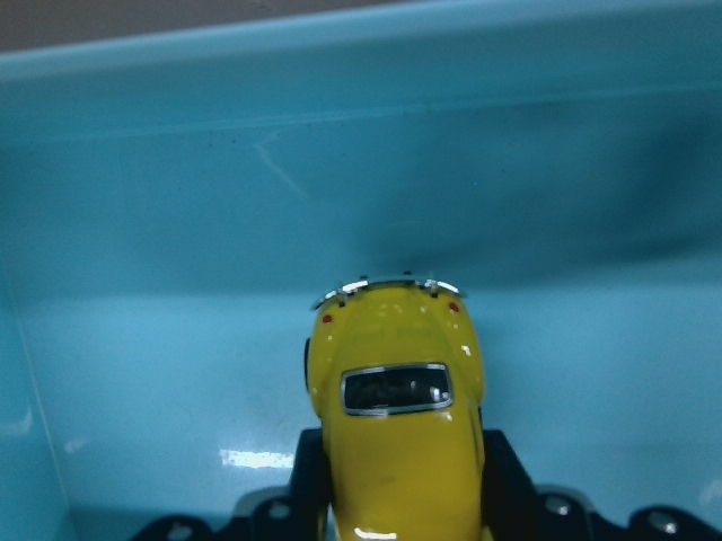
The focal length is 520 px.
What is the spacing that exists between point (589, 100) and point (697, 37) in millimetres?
58

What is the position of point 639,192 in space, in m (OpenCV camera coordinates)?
(0.086, -0.025, 0.163)

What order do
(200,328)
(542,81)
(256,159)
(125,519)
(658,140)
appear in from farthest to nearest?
(125,519) → (200,328) → (256,159) → (658,140) → (542,81)

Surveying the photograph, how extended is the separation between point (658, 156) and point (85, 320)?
21.4 centimetres

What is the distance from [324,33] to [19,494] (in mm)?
227

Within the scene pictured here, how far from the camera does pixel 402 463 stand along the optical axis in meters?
0.12

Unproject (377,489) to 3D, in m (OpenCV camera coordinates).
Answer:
(0.003, 0.050, 0.119)

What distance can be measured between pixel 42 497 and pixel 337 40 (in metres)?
0.23

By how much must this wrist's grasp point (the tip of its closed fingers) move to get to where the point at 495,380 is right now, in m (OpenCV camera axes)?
(0.035, -0.019, 0.027)

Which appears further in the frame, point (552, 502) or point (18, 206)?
point (18, 206)

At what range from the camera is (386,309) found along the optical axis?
0.14m

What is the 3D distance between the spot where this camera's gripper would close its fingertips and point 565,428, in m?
0.07

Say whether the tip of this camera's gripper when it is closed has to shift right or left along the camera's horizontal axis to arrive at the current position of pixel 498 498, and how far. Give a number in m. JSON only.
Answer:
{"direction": "right", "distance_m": 0.018}

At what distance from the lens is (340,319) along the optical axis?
0.14 m

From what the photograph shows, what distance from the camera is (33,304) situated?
0.689 feet

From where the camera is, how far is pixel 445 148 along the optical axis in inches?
6.64

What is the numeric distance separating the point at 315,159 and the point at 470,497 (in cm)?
11.4

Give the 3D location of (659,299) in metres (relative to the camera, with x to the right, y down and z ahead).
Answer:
(0.097, 0.009, 0.171)

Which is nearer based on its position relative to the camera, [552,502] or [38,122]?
[552,502]

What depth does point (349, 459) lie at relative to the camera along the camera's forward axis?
12.2cm

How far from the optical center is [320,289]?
189mm

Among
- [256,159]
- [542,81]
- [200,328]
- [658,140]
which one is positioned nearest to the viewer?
[542,81]

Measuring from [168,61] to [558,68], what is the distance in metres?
0.09

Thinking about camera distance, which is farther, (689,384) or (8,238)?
(8,238)

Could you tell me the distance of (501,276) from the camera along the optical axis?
0.581 feet

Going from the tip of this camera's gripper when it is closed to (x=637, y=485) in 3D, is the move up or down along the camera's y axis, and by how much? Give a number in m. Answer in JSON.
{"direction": "down", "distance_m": 0.019}

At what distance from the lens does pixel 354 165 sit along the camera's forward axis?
17.5 cm
